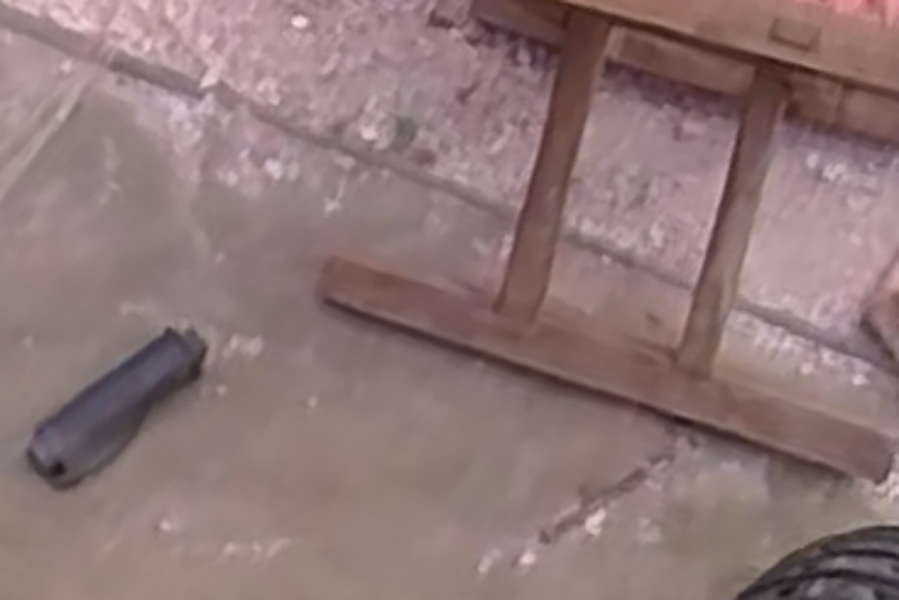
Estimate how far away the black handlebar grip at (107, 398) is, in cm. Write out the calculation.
Edge pixels: (36, 472), (205, 340)
Physical size ≈ 11.1 cm
Size in the image = √((205 - 36)² + (472 - 340)²) = 214 px
Focal length ≈ 1630 px
Distance from the camera = focal length × physical size / size in the image = 1630 × 11.1 / 214 = 84.5 cm
